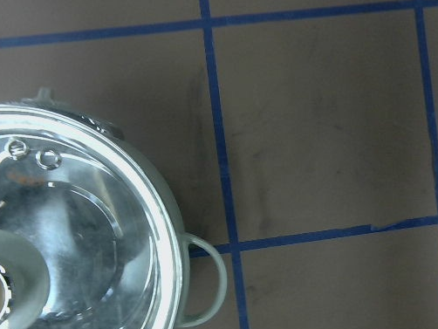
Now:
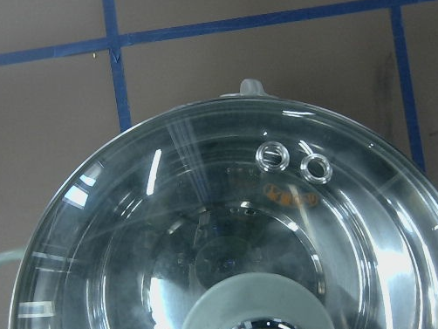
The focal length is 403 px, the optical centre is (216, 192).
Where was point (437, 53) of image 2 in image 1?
[241, 68]
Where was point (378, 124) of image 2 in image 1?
[190, 124]
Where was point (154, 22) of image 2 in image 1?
[5, 31]
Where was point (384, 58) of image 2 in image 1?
[197, 70]
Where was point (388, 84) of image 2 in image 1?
[200, 92]
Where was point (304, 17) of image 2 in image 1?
[132, 34]
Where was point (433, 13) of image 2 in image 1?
[239, 35]
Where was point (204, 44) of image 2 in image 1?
[47, 52]
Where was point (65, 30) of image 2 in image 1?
out of view
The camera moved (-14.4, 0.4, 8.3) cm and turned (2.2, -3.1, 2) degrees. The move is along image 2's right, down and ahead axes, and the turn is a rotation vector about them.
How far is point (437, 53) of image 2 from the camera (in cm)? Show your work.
Match in image 1: (241, 68)
Lens distortion: small
With the camera's turn undone = (241, 68) rotated by (-2.2, 3.1, -2) degrees = (259, 83)
Disparity in x = 259 - 437 = -178 px
Pixels from centre = 259 - 216 = 43 px
Depth = (focal length * move right - pixels from centre * move ahead) / disparity = (403 * (-14.4) - 43 * 8.3) / (-178) = (-5803.2 - 356.9) / (-178) = -6160.1 / (-178) = 34.6 cm
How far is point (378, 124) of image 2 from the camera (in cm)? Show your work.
Match in image 1: (190, 124)
Lens distortion: small
With the camera's turn undone = (190, 124) rotated by (-2.2, 3.1, -2) degrees = (210, 141)
Disparity in x = 210 - 378 = -168 px
Pixels from centre = 210 - 216 = -6 px
Depth = (focal length * move right - pixels from centre * move ahead) / disparity = (403 * (-14.4) - (-6) * 8.3) / (-168) = (-5803.2 - (-49.8)) / (-168) = -5753.4 / (-168) = 34.2 cm
